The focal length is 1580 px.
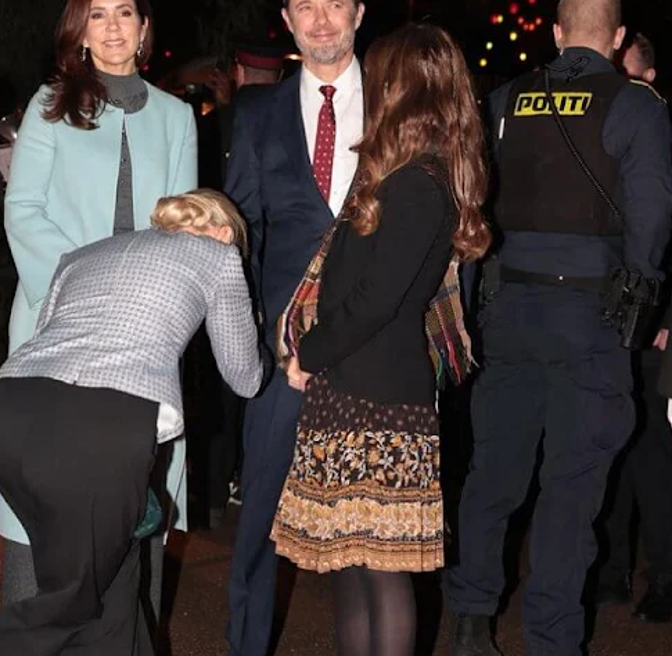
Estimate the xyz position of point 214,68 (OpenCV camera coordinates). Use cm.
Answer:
(-66, -139, 854)

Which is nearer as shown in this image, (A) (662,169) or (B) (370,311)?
(B) (370,311)

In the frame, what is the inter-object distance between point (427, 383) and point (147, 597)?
1.22 metres

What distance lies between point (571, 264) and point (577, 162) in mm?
340

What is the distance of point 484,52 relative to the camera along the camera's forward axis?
13.3 m

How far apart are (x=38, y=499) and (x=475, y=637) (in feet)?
6.65

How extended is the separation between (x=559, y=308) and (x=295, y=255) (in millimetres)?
985

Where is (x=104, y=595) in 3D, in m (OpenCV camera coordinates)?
(-0.61, 0.71, 4.16)

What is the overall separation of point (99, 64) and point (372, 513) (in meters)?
1.66

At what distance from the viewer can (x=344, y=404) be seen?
13.9 ft

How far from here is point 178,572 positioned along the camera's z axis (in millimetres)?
6620

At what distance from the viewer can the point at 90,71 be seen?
481cm

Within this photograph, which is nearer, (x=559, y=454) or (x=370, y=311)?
(x=370, y=311)

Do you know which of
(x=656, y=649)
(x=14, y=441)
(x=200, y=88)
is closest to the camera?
(x=14, y=441)

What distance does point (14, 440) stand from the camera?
392 centimetres

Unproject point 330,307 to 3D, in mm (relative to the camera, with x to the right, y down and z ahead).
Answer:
(-15, -55, 4230)

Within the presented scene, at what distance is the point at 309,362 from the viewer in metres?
4.27

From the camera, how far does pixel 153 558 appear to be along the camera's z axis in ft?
16.1

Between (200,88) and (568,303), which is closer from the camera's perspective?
(568,303)

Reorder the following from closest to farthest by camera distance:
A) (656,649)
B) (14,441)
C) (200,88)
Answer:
(14,441) < (656,649) < (200,88)

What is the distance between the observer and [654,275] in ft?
17.2

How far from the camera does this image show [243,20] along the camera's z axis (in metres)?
13.6

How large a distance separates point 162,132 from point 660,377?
173 cm
